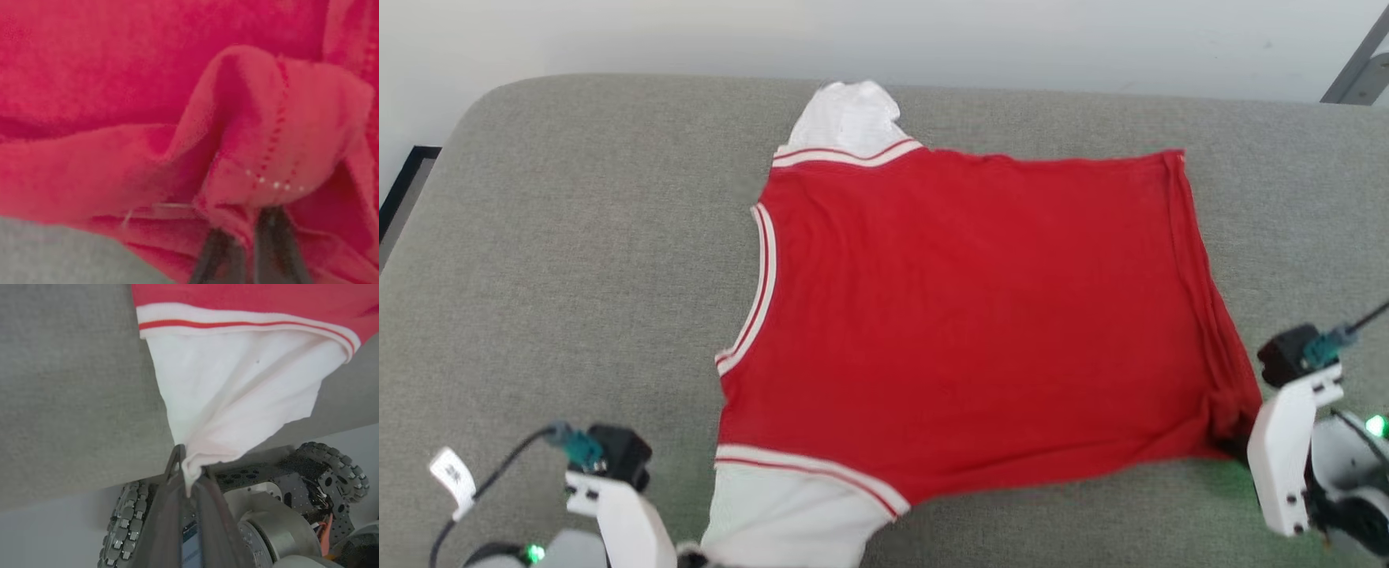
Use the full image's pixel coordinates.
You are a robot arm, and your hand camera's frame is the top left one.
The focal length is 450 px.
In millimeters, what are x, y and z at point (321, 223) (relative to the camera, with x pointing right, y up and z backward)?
(28, -18, -95)

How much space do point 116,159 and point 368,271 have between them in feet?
0.195

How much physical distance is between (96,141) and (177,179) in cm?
2.0

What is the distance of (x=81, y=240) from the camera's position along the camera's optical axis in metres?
0.117

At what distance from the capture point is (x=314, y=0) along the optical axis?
0.096 m

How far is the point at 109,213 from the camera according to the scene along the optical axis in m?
0.108

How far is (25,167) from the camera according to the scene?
0.108 metres

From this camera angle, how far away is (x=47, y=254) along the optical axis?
4.74 inches

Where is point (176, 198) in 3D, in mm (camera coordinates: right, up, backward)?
(-3, -13, -104)

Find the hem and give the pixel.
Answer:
(282, 140)

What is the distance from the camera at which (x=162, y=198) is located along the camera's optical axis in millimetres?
103

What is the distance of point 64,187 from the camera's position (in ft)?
0.347

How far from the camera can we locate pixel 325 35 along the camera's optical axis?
9.4 cm

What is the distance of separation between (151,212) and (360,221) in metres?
0.047

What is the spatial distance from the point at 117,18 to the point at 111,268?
61mm
